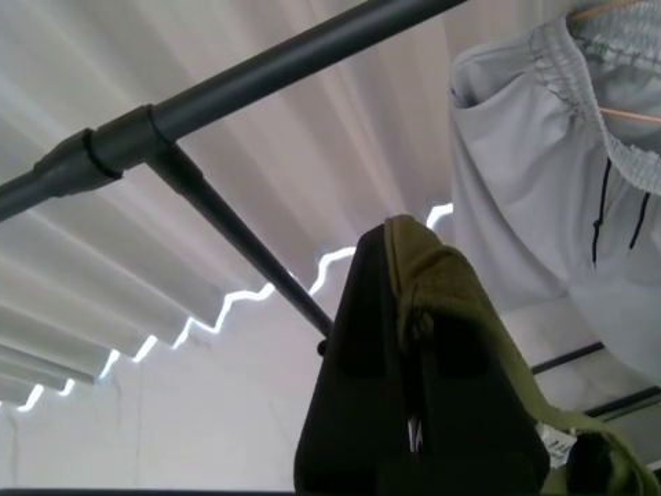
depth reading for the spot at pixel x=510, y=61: 43.3cm
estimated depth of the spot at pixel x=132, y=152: 28.0cm
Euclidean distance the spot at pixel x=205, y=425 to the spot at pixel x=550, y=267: 119.3cm
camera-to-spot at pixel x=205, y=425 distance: 143.1cm
